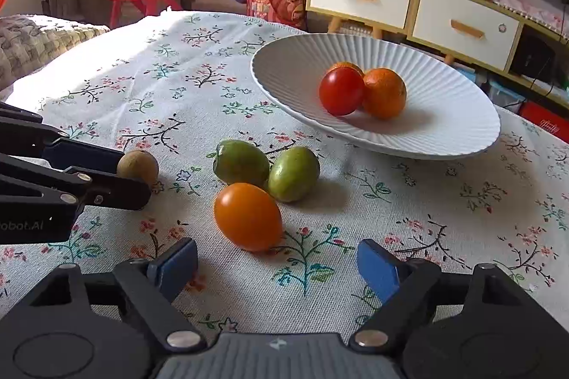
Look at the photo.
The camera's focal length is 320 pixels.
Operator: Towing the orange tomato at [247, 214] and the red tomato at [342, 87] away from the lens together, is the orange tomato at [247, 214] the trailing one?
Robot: yes
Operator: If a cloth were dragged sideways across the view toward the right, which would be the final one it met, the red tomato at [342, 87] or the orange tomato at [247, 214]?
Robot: the red tomato
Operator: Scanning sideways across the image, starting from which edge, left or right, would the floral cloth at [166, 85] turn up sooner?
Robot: left
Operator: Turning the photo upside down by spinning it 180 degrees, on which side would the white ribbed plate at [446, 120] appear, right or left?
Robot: left
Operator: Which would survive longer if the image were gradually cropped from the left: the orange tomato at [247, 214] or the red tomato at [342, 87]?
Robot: the red tomato
